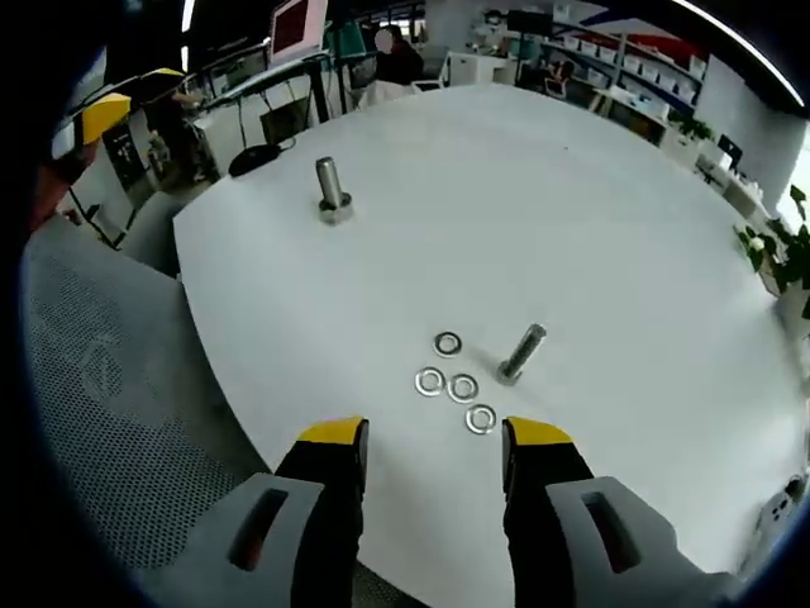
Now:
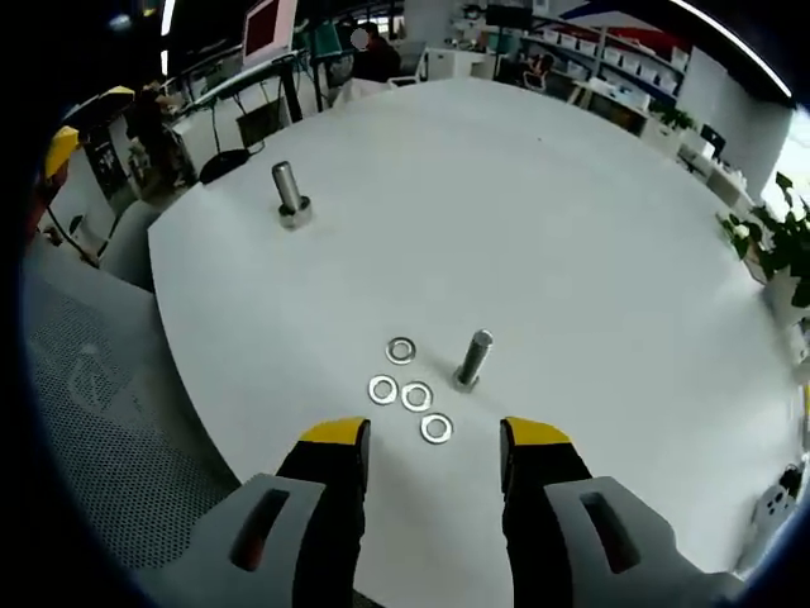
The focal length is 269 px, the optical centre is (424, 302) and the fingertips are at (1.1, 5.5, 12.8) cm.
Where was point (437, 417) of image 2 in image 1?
[481, 409]
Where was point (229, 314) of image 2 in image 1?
[266, 305]
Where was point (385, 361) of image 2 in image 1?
[432, 354]
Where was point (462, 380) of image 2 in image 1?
[506, 374]
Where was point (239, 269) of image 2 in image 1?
[277, 260]
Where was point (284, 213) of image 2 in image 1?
[324, 208]
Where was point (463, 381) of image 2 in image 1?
[507, 375]
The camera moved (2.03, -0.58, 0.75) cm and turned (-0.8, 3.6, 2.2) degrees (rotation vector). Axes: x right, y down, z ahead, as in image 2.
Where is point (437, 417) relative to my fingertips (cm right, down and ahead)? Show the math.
In image 1: (481, 409)
Lens distortion: too large to triangulate
Depth ≈ 14.9 cm
Right of the camera ≈ 0.8 cm
Down from the camera ≈ 6.8 cm
Offset = (right, down, depth) - fingertips = (0.8, 6.8, 14.9) - (1.1, 5.5, 12.8) = (-0.3, 1.3, 2.1) cm
Between the fingers? no
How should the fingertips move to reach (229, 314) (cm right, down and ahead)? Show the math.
In image 1: (266, 305)
Lens distortion: too large to triangulate
Depth ≈ 18.6 cm
Right of the camera ≈ -16.7 cm
Down from the camera ≈ 1.0 cm
Offset = (right, down, depth) - fingertips = (-16.7, 1.0, 18.6) - (1.1, 5.5, 12.8) = (-17.8, -4.5, 5.8) cm
Between the fingers? no
